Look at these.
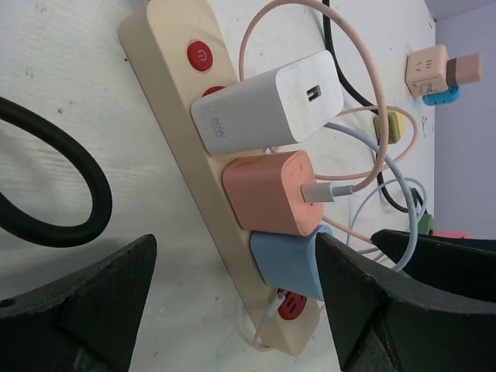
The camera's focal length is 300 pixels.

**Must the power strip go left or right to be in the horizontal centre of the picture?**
right

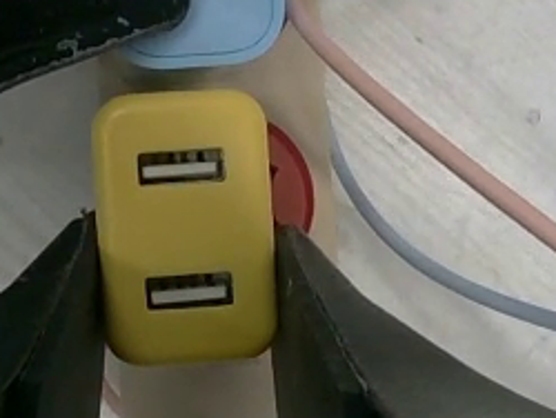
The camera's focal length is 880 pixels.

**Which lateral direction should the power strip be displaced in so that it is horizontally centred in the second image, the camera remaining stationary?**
right

